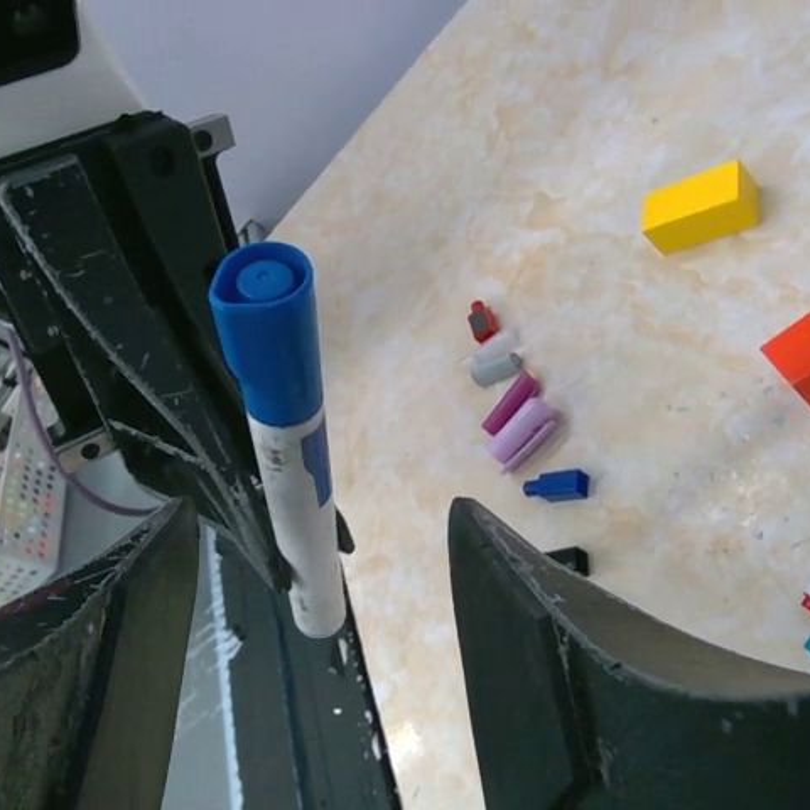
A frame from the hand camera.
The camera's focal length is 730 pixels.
What side-to-side motion aligns the claw with the yellow block? Measure in cm.
Answer: 18.4 cm right.
What lateral correction lines the TCP up with the orange-red cube? Measure in cm.
Answer: 19.2 cm right.
am I lined up on the blue cap at [262, 287] to within 3.3 cm
Reply YES or NO.
Answer: NO.
What distance along the pointing axis separates the jaws from the yellow block? Measure in cm.
Answer: 22.9 cm.
Estimate the distance between the camera and the blue cap at [262, 287]. Measure in cm.
Answer: 11.2 cm.
how far ahead of the gripper tips is the orange-red cube along its axis
Measure in cm.
Answer: 12.5 cm.
